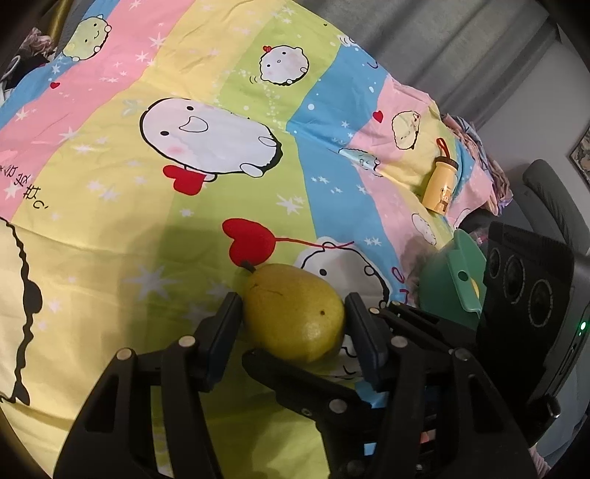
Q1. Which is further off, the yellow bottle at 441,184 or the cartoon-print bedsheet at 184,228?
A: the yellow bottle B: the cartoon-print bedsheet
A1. A: the yellow bottle

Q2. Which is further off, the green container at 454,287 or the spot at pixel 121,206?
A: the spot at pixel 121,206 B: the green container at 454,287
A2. B: the green container at 454,287

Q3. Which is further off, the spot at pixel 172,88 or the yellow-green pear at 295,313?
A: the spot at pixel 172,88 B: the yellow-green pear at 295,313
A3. A: the spot at pixel 172,88

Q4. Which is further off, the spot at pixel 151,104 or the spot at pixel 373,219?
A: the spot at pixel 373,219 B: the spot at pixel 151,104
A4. A: the spot at pixel 373,219

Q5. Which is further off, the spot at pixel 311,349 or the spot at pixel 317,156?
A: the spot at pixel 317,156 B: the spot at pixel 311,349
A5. A: the spot at pixel 317,156

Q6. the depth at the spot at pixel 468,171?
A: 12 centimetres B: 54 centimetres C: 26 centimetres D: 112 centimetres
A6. B: 54 centimetres

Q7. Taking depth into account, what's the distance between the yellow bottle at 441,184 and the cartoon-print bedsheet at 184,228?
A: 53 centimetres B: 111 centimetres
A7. A: 53 centimetres

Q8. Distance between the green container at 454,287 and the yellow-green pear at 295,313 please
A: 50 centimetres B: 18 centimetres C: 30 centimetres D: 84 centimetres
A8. B: 18 centimetres

